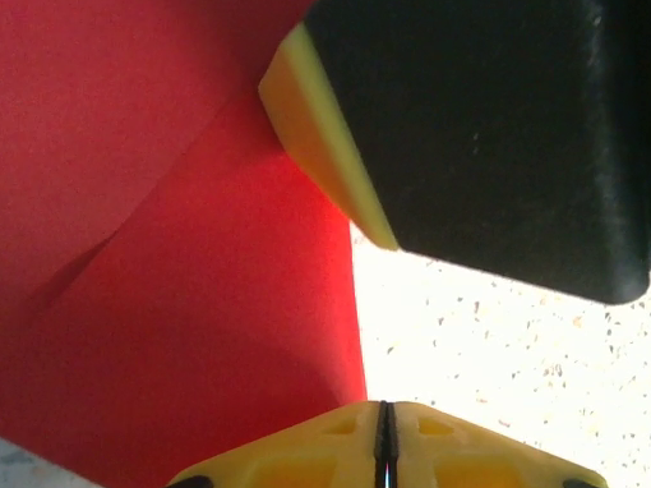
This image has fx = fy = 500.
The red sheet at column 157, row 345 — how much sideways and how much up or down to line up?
left 1.7 inches, then up 0.6 inches
